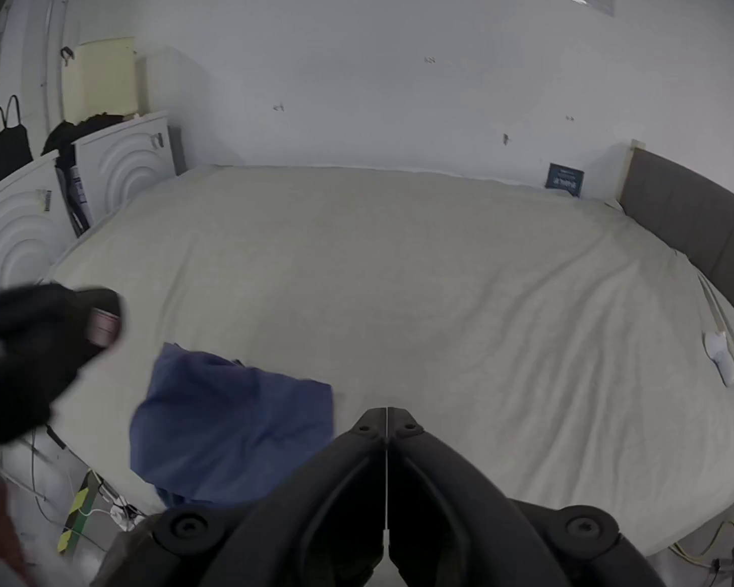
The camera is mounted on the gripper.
Compute the norm of the vector from point [515, 83] to point [544, 148]. [inches] Use a full sentence.
The distance from point [515, 83] to point [544, 148] is 11.8 inches.
Is it the case that point [499, 307] lies farther from the camera than point [515, 83]? Reply YES or NO.
NO
Does the gap between the lens and point [247, 218] exceed 17 inches? Reply YES or NO.
YES
From where this photo was taken, how far away is point [559, 309]? [inches] Use a full sentence.
Point [559, 309] lies at roughly 15.5 inches from the camera.
I'd like to know the distance between point [247, 218] and point [521, 337]. [inches] Use a full sentence.
The direct distance between point [247, 218] and point [521, 337] works out to 25.3 inches.
If I'm looking through this camera, how far away is point [544, 148]? [inches] Use a full sentence.
Point [544, 148] is at a depth of 37.4 inches.
What distance is point [240, 342] from the camera at? [inches] Use a full sentence.
Point [240, 342] appears at a camera distance of 14.1 inches.
